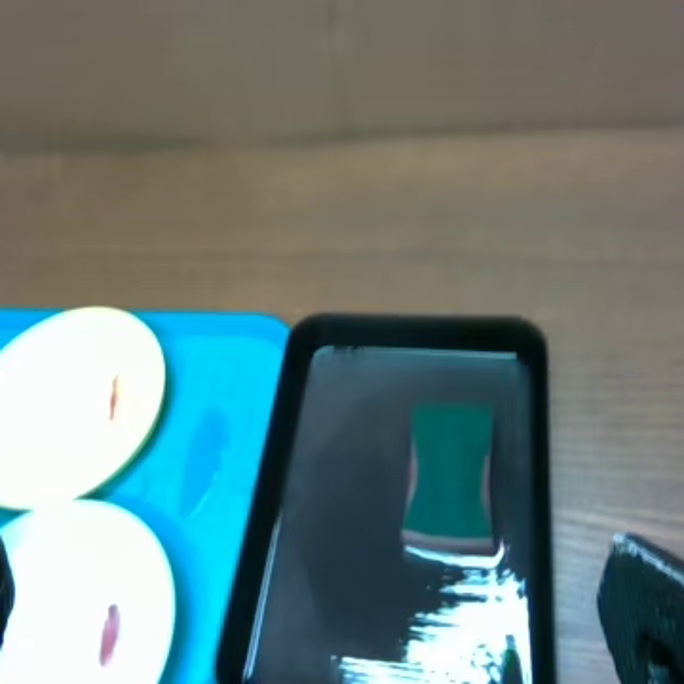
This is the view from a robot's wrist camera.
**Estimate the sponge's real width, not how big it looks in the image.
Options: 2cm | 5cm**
5cm

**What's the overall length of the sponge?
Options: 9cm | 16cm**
9cm

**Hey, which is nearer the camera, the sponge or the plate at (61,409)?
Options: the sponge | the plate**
the sponge

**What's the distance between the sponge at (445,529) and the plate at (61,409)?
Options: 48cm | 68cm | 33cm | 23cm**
33cm

